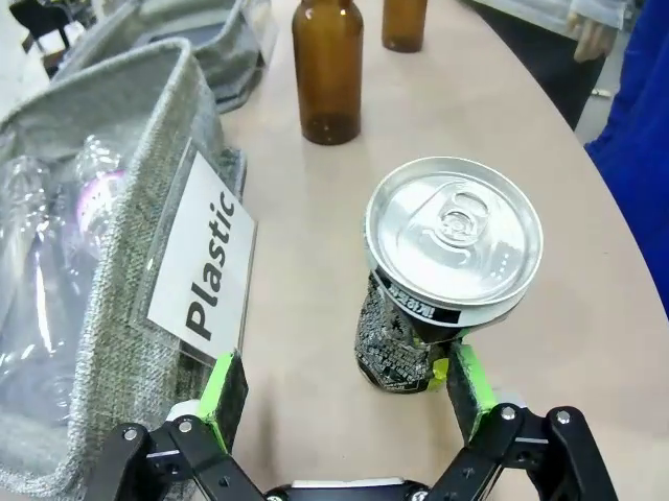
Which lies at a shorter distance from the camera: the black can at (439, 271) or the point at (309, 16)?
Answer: The black can at (439, 271)
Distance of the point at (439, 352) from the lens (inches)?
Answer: About 6.4 inches
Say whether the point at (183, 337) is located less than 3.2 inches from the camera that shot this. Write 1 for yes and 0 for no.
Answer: 0
